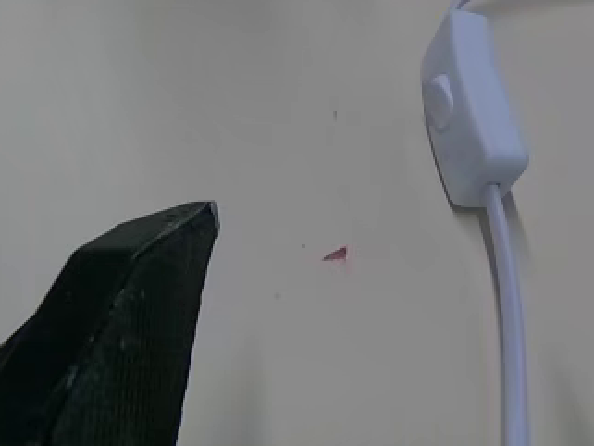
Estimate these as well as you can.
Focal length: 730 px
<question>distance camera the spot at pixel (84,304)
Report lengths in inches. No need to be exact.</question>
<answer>3</answer>
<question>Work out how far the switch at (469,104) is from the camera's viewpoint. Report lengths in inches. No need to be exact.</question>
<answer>8</answer>
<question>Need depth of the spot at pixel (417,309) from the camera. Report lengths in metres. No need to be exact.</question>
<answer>0.19</answer>
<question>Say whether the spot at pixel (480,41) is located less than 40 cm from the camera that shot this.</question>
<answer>Yes</answer>
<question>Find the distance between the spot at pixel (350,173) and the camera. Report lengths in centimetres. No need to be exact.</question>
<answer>21</answer>
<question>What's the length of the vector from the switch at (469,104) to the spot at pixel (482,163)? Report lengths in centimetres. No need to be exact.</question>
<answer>2</answer>
